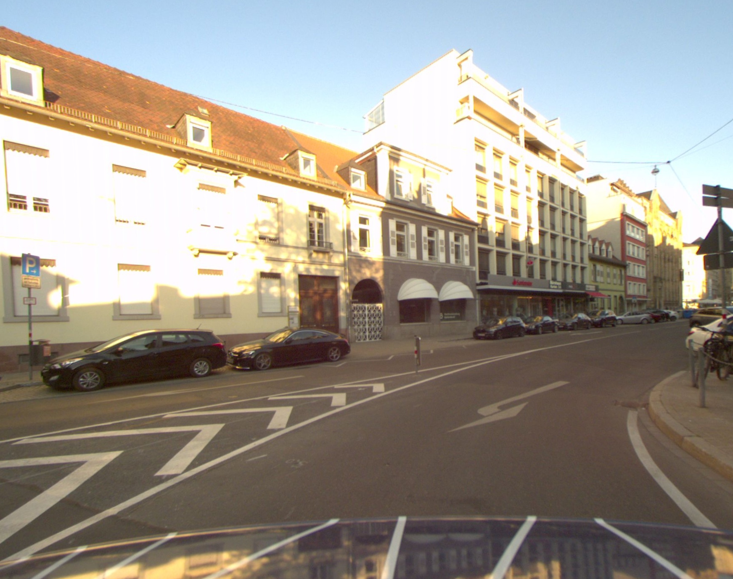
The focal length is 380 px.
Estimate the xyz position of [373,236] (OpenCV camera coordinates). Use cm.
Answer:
(59, -301, 2289)

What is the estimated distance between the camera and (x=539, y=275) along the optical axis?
36046 millimetres

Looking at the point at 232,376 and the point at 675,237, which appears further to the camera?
the point at 675,237

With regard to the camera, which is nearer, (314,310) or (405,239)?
(314,310)

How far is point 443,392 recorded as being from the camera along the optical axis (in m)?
8.26

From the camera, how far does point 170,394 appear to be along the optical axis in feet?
32.6

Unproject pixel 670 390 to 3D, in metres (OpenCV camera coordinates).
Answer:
(6.00, 1.97, 6.81)

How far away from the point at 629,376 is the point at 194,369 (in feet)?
40.5

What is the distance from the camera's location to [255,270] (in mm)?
18187

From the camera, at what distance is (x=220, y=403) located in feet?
27.6

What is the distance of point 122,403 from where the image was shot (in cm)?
908

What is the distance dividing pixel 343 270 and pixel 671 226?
8195cm

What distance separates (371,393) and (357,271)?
13802mm

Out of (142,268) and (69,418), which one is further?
(142,268)

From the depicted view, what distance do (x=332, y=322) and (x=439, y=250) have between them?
32.8ft

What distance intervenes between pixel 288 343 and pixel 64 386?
19.7ft

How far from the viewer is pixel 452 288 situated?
26.2 m

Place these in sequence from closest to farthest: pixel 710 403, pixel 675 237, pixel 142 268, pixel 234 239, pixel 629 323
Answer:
pixel 710 403 < pixel 142 268 < pixel 234 239 < pixel 629 323 < pixel 675 237

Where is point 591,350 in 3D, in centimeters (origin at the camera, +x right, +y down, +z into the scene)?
(969, 257, 1536)

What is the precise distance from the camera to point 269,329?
723 inches

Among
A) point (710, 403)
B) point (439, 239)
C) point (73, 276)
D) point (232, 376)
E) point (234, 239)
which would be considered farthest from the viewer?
point (439, 239)

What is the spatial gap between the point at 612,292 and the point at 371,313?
140 feet

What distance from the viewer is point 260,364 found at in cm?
1310
